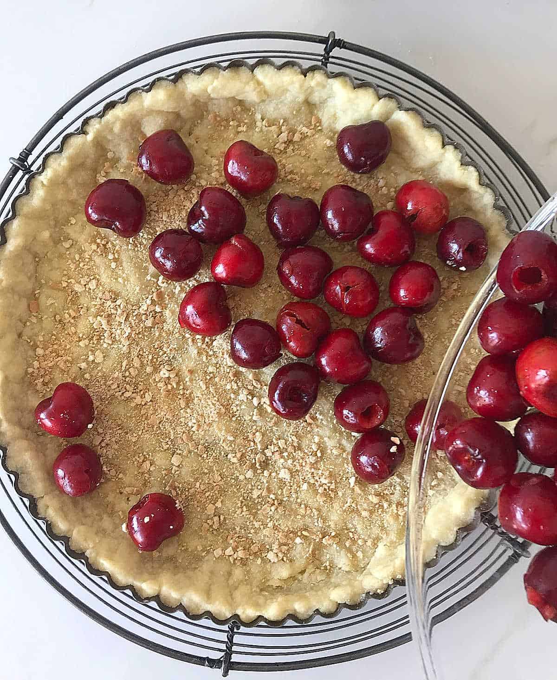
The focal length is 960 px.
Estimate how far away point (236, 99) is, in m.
0.35
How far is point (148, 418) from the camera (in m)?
0.36
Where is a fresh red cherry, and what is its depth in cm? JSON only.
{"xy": [482, 453], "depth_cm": 31.2}
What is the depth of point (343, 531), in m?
0.36
